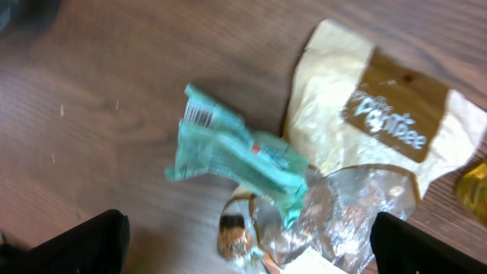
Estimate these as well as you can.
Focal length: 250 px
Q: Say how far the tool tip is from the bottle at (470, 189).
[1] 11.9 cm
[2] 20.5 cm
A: 2
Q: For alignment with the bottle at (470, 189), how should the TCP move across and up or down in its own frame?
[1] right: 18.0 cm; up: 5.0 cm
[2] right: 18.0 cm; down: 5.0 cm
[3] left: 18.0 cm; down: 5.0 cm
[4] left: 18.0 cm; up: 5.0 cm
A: 2
